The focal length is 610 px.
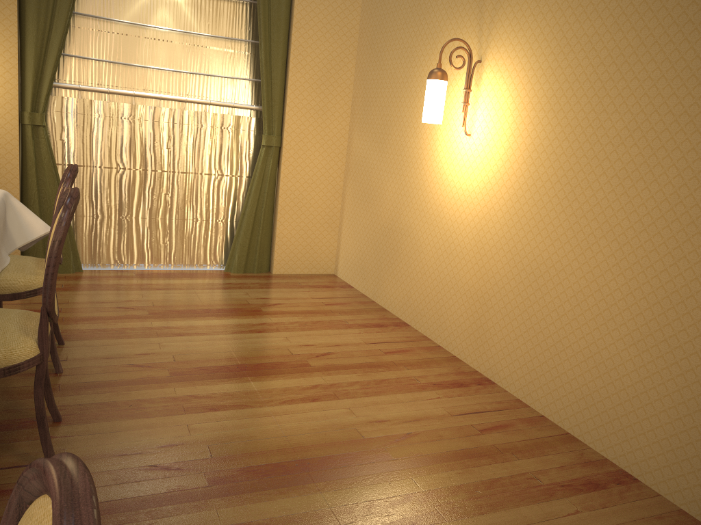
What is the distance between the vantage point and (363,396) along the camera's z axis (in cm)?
292

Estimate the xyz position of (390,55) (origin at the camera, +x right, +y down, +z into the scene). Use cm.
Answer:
(29, -149, 437)

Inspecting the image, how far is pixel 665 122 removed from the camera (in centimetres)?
234

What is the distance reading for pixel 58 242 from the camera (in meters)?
1.89

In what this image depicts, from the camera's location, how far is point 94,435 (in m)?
2.33

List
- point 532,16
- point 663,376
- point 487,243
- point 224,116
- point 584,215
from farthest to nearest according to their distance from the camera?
point 224,116
point 487,243
point 532,16
point 584,215
point 663,376

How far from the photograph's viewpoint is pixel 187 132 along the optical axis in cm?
469

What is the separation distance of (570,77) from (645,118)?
0.49 metres

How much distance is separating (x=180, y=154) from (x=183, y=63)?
68cm

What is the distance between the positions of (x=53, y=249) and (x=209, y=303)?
2212 millimetres

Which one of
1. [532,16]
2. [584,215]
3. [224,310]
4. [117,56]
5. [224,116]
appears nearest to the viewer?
[584,215]

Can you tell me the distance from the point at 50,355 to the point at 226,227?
217 centimetres

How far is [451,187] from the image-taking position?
12.0ft

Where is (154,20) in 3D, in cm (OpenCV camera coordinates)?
(-144, -178, 446)

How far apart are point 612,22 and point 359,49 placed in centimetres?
260

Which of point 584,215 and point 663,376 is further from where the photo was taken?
point 584,215

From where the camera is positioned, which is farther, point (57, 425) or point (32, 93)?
point (32, 93)

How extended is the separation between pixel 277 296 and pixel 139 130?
5.34 feet

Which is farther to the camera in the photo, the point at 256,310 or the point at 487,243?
the point at 256,310

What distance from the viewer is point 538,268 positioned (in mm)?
2968

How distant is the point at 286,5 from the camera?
4.60m

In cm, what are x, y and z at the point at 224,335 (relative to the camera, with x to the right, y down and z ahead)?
(-73, 43, 353)

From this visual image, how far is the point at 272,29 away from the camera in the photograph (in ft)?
15.1
